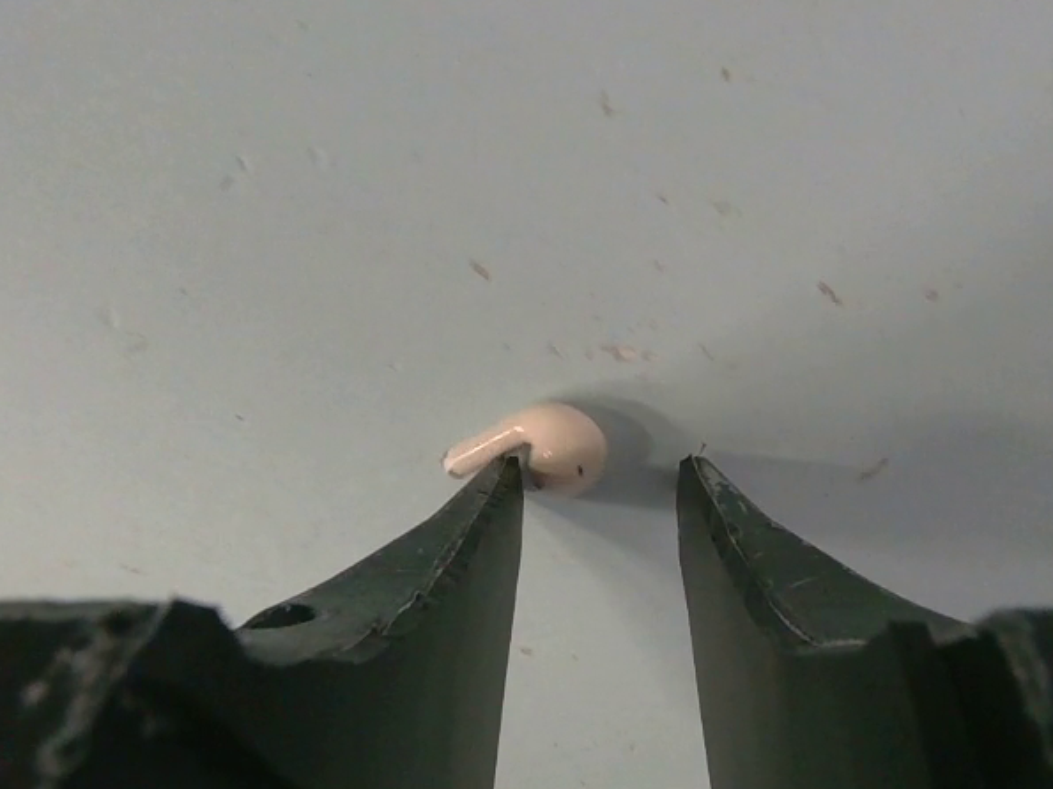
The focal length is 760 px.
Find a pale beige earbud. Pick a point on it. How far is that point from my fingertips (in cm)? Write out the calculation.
Where the fingertips would meet: pixel (598, 471), depth ~ 14.9 cm
Pale beige earbud: pixel (549, 432), depth ~ 14.7 cm
Forward = object depth - fingertip depth = 14.7 - 14.9 = -0.2 cm
Right of the fingertips ~ -0.9 cm
Down from the fingertips ~ -0.8 cm
Total distance = sqrt(forward**2 + right**2 + down**2) = sqrt((-0.2)**2 + (-0.9)**2 + (-0.8)**2) = 1.2 cm
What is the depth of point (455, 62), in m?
0.123
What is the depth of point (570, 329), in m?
0.140
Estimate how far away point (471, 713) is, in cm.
9.0
